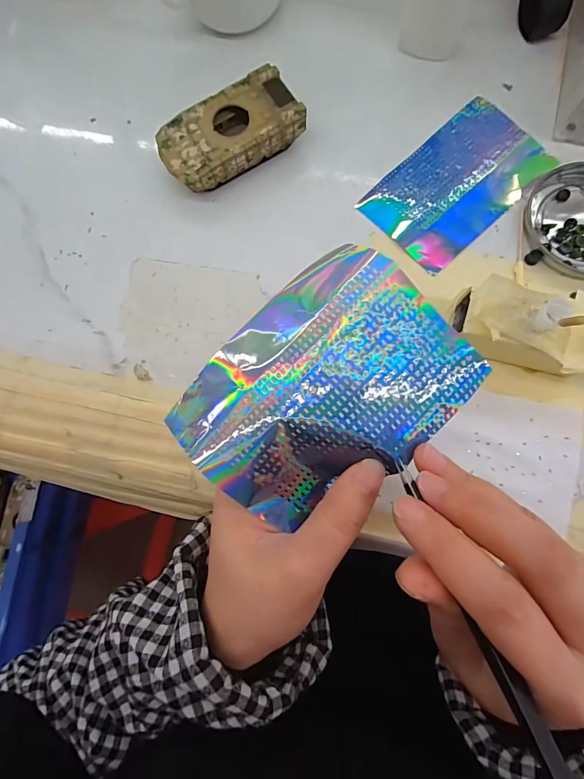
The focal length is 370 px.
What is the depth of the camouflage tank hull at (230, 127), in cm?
26.2
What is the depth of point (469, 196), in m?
0.258
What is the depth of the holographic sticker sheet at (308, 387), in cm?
17.1
